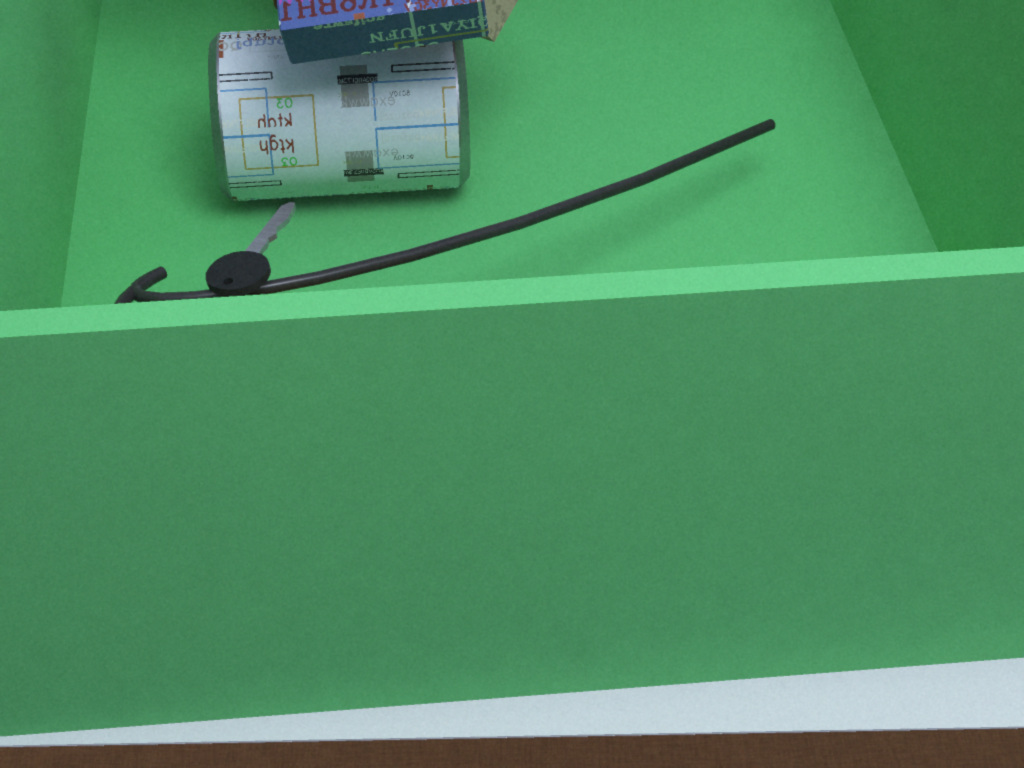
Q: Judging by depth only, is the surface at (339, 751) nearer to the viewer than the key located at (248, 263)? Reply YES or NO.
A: NO.
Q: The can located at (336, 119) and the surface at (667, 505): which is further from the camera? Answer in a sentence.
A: In this photo, of the can located at (336, 119) and the surface at (667, 505), the more distant one is the can located at (336, 119).
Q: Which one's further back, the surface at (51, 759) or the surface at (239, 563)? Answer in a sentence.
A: Checking the surface at (51, 759) against the surface at (239, 563), the farther from the camera turns out to be the surface at (51, 759).
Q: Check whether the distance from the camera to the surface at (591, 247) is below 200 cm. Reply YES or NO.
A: YES.
